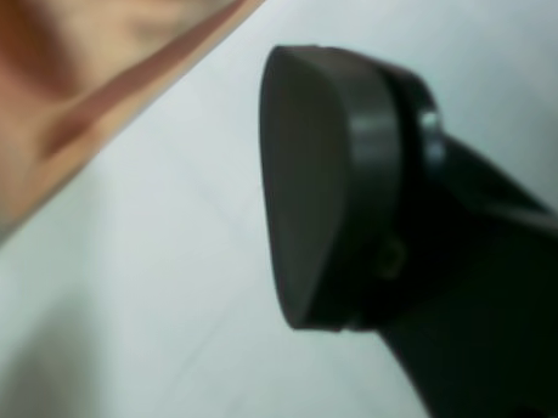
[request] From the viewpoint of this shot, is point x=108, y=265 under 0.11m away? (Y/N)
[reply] N
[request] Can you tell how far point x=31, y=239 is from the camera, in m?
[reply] 0.173m
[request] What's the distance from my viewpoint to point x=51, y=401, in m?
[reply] 0.174m
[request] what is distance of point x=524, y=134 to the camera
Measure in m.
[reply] 0.215m
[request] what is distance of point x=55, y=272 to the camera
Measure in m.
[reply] 0.174m
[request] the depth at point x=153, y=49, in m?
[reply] 0.177m
